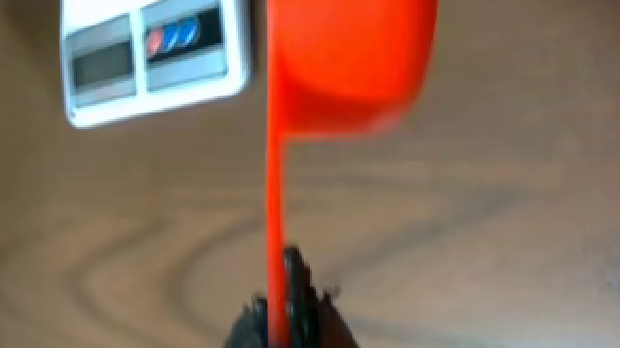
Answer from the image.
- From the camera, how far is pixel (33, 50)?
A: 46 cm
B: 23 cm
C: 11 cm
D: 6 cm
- A
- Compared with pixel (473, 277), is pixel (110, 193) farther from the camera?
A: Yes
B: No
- A
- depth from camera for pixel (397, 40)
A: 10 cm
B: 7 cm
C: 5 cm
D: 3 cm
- A
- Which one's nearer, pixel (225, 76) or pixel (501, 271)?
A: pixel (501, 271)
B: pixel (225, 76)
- A
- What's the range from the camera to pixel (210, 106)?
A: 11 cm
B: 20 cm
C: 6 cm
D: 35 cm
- D
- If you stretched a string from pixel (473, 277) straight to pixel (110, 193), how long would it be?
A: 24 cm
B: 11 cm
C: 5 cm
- A
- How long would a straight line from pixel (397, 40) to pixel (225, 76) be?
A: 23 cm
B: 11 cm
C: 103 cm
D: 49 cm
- A
